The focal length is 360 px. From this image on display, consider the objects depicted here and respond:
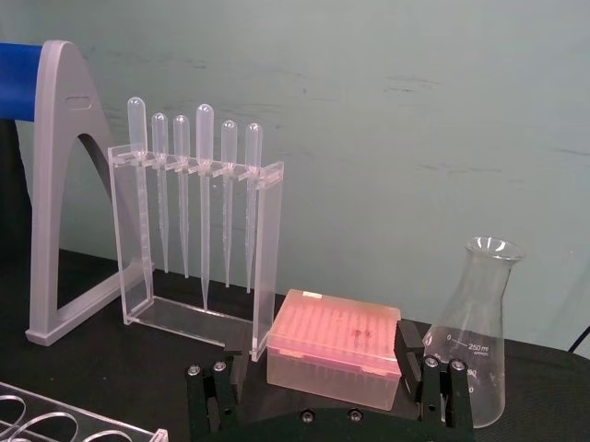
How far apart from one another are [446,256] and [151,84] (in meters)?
0.680

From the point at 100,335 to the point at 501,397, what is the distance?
383 mm

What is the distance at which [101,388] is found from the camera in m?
0.315

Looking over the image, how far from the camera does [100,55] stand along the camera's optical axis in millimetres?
733

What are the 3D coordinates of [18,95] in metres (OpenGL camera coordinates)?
(-0.257, 0.118, -0.335)

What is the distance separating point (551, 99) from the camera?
0.577 metres

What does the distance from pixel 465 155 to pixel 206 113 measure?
1.644 feet

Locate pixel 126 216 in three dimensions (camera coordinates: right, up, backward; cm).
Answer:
(-16.5, 0.5, -35.5)

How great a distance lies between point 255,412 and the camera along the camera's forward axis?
304 millimetres

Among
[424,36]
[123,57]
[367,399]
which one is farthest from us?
[123,57]

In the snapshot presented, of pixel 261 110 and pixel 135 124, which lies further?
pixel 261 110

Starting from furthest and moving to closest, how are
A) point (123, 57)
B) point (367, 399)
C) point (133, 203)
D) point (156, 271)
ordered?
point (123, 57) > point (156, 271) > point (133, 203) > point (367, 399)

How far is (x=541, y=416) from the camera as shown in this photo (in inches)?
12.32

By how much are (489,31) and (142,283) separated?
0.621 m

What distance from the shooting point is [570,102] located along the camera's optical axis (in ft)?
1.880

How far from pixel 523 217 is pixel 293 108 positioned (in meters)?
0.463

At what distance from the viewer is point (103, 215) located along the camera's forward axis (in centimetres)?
86.6

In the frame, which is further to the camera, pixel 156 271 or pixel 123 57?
pixel 123 57

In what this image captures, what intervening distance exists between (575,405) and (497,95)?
46.6cm

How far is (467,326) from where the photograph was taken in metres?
0.288

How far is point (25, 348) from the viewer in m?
0.353

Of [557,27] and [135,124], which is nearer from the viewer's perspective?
[135,124]

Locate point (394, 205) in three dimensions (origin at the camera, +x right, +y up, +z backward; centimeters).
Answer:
(19.1, 3.1, -69.5)
